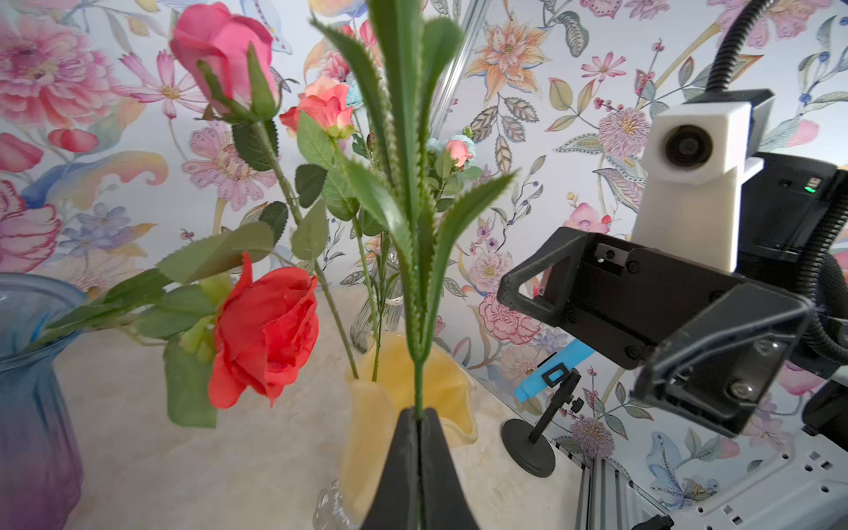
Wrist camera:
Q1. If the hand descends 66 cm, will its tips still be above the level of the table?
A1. No.

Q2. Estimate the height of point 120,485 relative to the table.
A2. 0.0 cm.

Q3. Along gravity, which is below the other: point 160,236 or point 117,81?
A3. Point 160,236.

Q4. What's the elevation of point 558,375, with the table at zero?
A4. 18.0 cm.

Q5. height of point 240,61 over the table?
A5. 41.9 cm.

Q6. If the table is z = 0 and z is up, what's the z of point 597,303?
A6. 38.2 cm.

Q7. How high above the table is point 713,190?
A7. 45.7 cm.

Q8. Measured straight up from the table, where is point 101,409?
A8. 0.0 cm.

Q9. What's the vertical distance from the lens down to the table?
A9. 41.7 cm.

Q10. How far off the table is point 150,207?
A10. 19.3 cm.

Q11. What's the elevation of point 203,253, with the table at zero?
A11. 33.3 cm.

